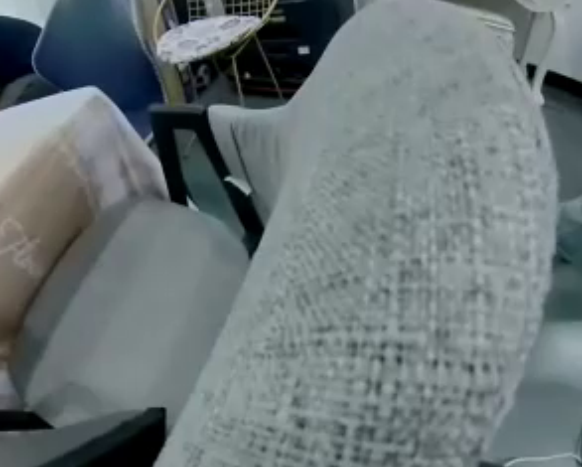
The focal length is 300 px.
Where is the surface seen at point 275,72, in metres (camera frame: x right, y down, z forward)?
(-0.059, -0.831, 1.488)

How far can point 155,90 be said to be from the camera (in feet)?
2.419

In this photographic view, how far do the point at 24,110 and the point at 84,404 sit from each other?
55.7 cm

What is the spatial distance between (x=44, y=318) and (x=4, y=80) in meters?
1.210

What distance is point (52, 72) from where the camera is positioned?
26.75 inches

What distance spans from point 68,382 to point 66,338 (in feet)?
0.241

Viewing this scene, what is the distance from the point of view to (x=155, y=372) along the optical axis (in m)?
0.339

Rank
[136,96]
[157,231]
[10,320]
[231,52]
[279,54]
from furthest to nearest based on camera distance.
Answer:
[279,54] > [231,52] > [136,96] > [157,231] > [10,320]

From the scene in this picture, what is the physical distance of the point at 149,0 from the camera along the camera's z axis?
1.155 meters

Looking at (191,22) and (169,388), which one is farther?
(191,22)

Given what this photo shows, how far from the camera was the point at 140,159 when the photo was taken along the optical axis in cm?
52.3

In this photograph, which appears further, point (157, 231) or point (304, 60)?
point (304, 60)

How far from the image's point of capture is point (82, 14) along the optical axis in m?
0.594

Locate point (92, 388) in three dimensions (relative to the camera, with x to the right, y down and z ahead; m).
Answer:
(-0.268, 0.211, 0.319)

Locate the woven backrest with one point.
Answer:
(398,257)

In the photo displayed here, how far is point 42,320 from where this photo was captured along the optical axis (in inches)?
14.18

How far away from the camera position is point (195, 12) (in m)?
1.435

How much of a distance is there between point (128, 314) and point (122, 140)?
31.3cm
